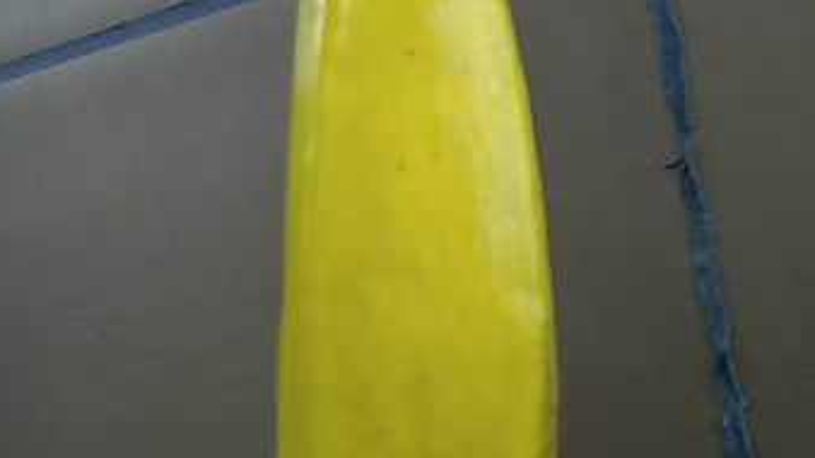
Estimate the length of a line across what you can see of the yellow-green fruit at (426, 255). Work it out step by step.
True size ≈ 2.8 cm
Opposite edges: (287, 253), (545, 258)
Size in pixels = sqrt((545 - 287)^2 + (258 - 253)^2) = 258 px
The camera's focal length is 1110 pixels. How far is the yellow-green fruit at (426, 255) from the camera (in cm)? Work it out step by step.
Depth = focal length * true size / size in pixels = 1110 * 2.8 / 258 = 12.0 cm
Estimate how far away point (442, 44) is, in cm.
12.7
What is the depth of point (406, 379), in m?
0.11
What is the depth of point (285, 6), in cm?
46.9
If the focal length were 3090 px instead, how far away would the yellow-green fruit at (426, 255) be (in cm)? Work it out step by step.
Depth = focal length * true size / size in pixels = 3090 * 2.8 / 258 = 33.5 cm
